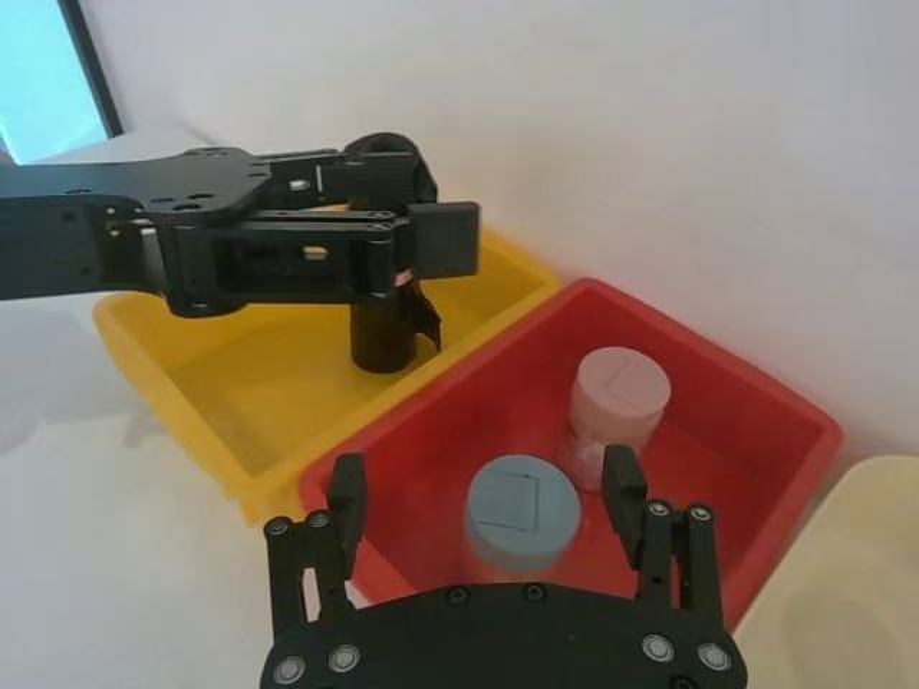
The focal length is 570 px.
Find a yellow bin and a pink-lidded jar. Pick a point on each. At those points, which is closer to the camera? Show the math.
Yellow bin: at (256, 388), depth ~ 38.3 cm
Pink-lidded jar: at (621, 391), depth ~ 29.8 cm
Compare the depths: 29.8 < 38.3
Closer to the camera: pink-lidded jar
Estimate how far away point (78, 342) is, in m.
0.393
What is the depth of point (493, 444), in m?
0.362
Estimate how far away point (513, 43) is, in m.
0.348
